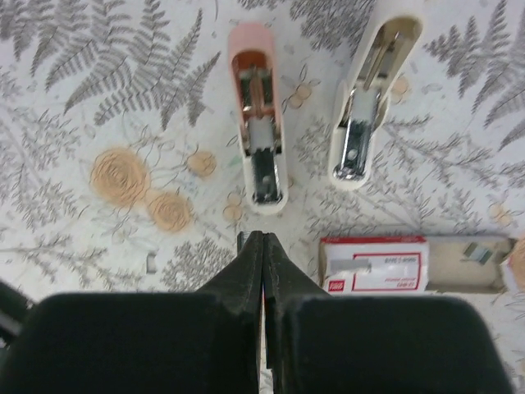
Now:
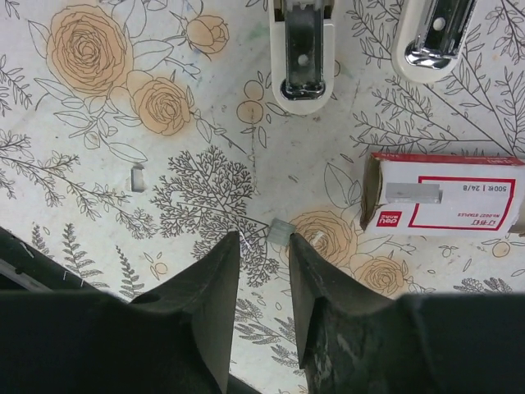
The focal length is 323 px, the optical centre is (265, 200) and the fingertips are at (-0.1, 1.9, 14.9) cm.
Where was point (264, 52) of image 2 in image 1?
[240, 173]
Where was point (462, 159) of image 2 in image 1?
[383, 239]
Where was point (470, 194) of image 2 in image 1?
[391, 264]
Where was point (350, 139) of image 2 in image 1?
[305, 229]
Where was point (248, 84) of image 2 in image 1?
[230, 195]
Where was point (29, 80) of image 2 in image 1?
[76, 197]
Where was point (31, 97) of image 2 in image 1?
[76, 209]
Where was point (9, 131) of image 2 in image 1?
[57, 233]
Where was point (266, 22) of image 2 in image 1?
[240, 155]
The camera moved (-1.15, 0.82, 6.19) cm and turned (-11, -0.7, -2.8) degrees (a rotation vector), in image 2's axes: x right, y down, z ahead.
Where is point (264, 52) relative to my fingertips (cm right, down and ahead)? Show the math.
Same point in image 1: (240, 173)
Lens distortion: small
Corrected for the turn = (240, 173) rotated by (11, 0.7, 2.8) degrees = (246, 108)
Shift in y = 108 - 52 = 56 px
Pixels from centre = 108 - 200 = -92 px
Depth = (focal length * move down - pixels from centre * move ahead) / shift = (323 * 0.82 - (-92) * 6.19) / 56 = (264.86 - (-569.48)) / 56 = 834.34 / 56 = 14.9 cm
Right of the camera = (x - centre x) * depth / focal length = (264 - 265) * 14.9 / 323 = 0.0 cm
Down from the camera = (y - centre y) * depth / focal length = (52 - 200) * 14.9 / 323 = -6.8 cm
Offset = (right, down, depth) - fingertips = (0.0, -6.8, 14.9) - (-0.1, 1.9, 14.9) = (0.1, -8.7, 0.0) cm
Between the fingers? no
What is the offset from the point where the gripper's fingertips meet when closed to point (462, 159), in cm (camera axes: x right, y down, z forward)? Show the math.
Same point in image 1: (383, 239)
Lens distortion: small
Corrected for the turn = (383, 239) rotated by (11, 0.7, 2.8) degrees = (386, 183)
Shift in x = 386 - 462 = -76 px
Pixels from centre = 386 - 265 = 121 px
Depth = (focal length * move right - pixels from centre * move ahead) / shift = (323 * (-1.15) - 121 * 6.19) / (-76) = (-371.45 - 748.99) / (-76) = -1120.44 / (-76) = 14.7 cm
Right of the camera = (x - centre x) * depth / focal length = (462 - 265) * 14.7 / 323 = 9.0 cm
Down from the camera = (y - centre y) * depth / focal length = (159 - 200) * 14.7 / 323 = -1.9 cm
Offset = (right, down, depth) - fingertips = (9.0, -1.9, 14.7) - (-0.1, 1.9, 14.9) = (9.1, -3.8, -0.2) cm
Between the fingers? no
